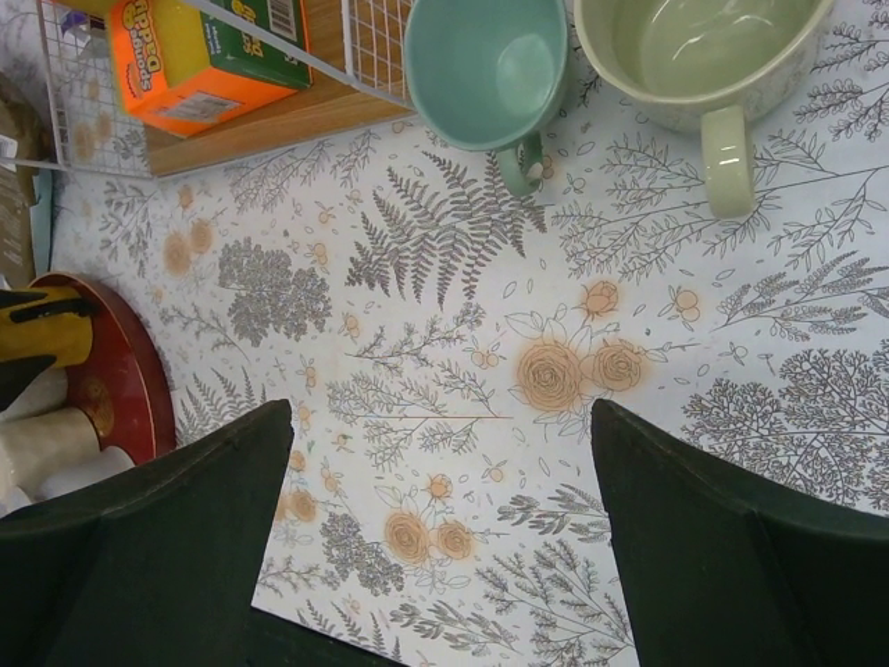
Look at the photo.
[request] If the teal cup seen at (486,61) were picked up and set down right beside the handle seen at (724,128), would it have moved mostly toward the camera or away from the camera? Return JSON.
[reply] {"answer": "toward the camera"}
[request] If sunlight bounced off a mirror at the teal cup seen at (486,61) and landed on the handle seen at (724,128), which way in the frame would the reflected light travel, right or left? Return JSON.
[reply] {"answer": "right"}
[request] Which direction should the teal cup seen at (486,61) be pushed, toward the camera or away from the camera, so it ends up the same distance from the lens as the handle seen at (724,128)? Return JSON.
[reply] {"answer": "toward the camera"}
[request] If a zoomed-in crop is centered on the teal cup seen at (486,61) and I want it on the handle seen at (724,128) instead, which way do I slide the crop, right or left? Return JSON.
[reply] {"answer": "right"}
